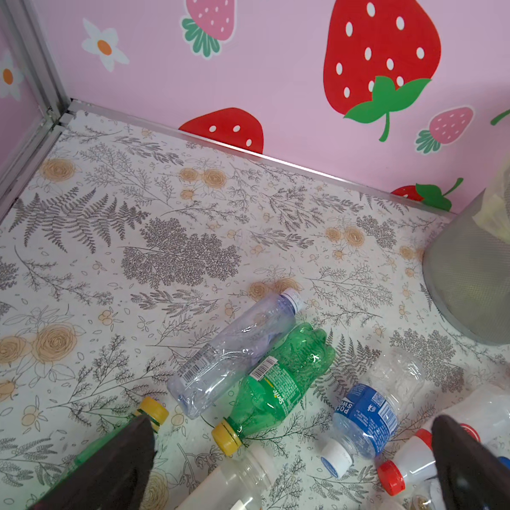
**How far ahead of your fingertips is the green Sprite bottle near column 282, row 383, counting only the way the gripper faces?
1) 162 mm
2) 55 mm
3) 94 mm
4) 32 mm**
1)

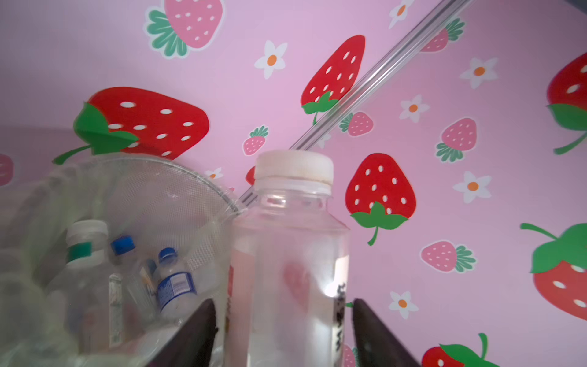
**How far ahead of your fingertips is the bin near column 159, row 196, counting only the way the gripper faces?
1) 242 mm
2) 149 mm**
1)

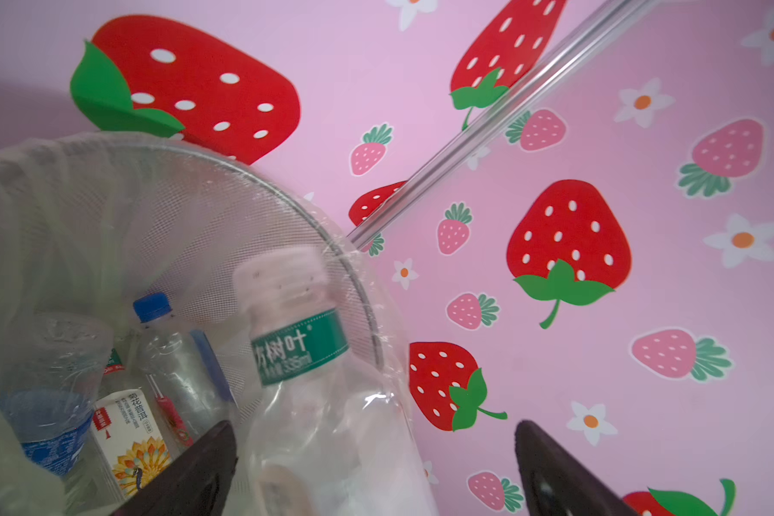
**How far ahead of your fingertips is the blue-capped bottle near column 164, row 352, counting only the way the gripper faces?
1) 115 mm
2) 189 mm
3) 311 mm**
2)

